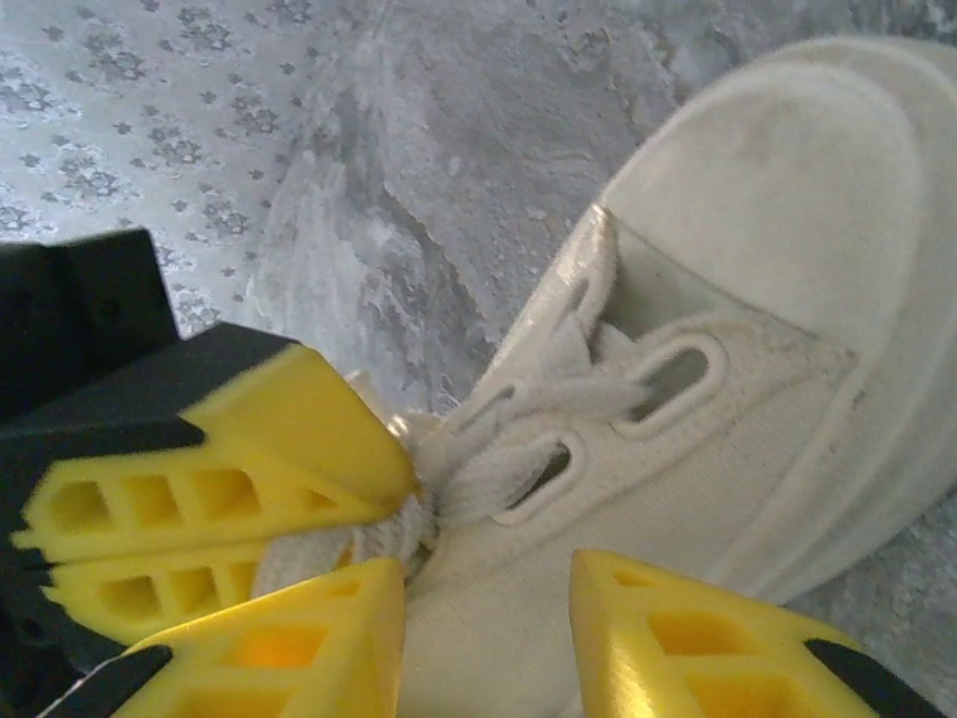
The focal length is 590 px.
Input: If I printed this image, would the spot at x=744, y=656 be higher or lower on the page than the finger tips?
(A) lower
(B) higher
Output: A
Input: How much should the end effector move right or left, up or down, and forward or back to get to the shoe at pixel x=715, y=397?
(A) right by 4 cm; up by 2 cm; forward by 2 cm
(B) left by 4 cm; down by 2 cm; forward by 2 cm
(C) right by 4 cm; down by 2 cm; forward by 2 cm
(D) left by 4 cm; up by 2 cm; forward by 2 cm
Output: A
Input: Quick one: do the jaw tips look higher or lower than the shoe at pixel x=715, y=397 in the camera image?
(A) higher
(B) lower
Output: B
